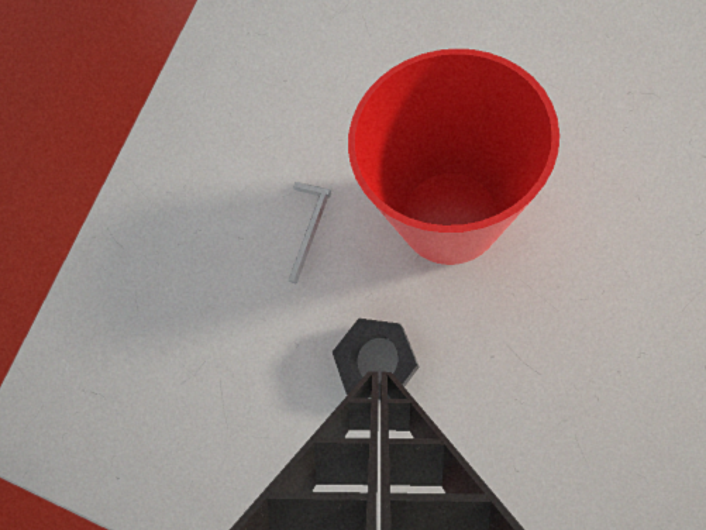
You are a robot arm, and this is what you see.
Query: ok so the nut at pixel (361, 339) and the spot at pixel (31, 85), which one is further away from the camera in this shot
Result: The spot at pixel (31, 85) sits farther back.
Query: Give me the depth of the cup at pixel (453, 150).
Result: It's 24.9 centimeters away.
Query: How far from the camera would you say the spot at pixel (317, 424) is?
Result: The depth is 25.1 centimeters.
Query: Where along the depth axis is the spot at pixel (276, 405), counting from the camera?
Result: Close to 25.9 centimeters.
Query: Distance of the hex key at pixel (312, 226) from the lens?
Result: 27.7 centimeters from the camera.
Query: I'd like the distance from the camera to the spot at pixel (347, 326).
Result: Around 26.2 centimeters.
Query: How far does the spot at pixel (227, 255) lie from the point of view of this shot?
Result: Maybe 28.9 centimeters.
